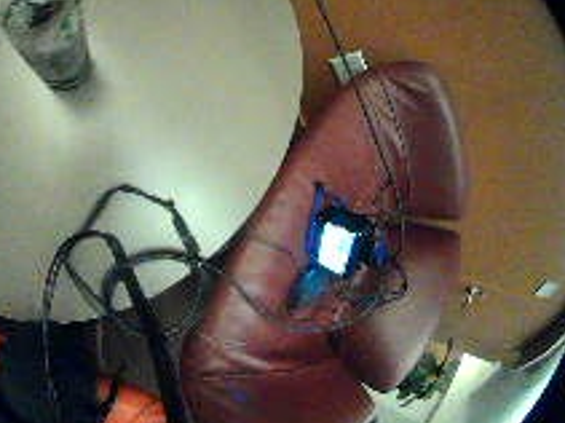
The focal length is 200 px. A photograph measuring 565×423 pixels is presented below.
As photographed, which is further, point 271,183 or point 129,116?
point 271,183

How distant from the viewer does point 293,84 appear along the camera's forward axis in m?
0.35

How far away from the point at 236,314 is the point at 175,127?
0.31m

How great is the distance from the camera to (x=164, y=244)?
251mm

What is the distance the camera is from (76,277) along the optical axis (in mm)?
172

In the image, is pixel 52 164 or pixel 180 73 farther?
pixel 180 73

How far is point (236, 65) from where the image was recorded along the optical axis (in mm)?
273

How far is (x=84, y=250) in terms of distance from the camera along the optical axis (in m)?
0.18

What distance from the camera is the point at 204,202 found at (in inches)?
10.96

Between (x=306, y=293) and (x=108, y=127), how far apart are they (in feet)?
1.41

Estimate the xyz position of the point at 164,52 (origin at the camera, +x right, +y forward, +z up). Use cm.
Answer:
(-15.3, 19.9, 22.8)

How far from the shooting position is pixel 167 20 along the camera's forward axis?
187 millimetres

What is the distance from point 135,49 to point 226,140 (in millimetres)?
193

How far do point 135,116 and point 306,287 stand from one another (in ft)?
1.33

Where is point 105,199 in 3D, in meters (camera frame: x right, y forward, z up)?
(-0.213, 0.185, 0.012)

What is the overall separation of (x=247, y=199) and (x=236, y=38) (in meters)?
0.28

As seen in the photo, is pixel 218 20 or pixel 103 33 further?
pixel 218 20

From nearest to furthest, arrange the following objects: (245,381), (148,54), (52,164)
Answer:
(52,164)
(148,54)
(245,381)

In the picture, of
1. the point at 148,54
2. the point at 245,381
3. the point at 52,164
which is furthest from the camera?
the point at 245,381

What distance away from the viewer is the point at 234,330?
0.31 m

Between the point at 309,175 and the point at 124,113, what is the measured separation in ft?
1.05

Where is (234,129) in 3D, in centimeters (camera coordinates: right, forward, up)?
(-7.0, 28.9, 12.6)

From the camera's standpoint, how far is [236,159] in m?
0.30
